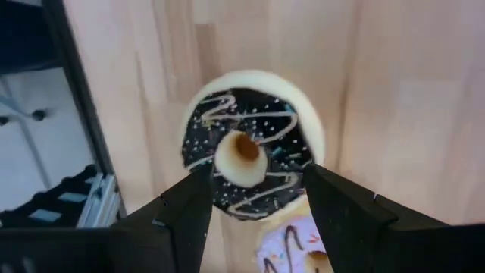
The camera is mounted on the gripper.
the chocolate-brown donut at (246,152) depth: 0.12 meters.
